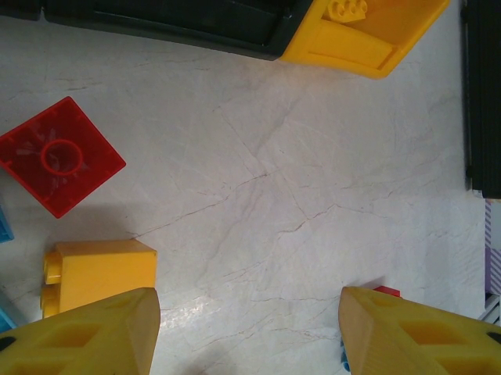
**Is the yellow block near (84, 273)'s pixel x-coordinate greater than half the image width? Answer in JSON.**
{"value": "no"}

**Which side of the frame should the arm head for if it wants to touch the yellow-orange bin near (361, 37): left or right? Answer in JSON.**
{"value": "right"}

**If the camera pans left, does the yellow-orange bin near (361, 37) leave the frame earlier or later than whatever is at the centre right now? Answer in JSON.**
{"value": "earlier"}

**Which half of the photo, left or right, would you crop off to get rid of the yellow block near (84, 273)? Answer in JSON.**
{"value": "left"}

